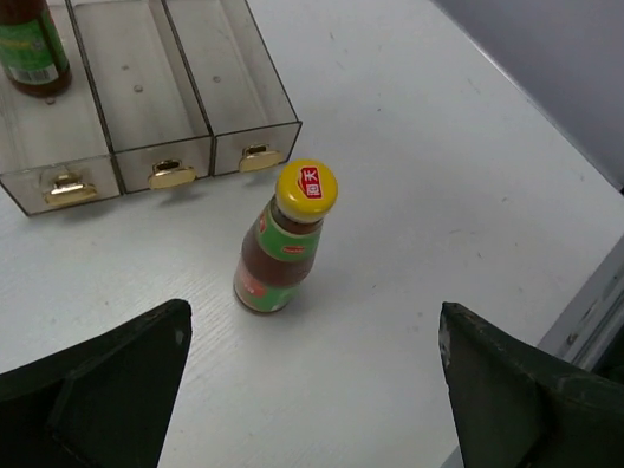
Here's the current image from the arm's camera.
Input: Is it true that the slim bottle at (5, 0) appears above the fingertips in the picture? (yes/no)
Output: Yes.
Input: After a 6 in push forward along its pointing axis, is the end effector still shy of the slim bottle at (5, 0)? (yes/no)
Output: Yes.
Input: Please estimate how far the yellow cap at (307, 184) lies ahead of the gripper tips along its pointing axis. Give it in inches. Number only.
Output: 4.1
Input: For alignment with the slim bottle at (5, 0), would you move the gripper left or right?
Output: left
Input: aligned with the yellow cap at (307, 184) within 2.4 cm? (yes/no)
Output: No.
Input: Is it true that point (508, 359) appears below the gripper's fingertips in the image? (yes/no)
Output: Yes.
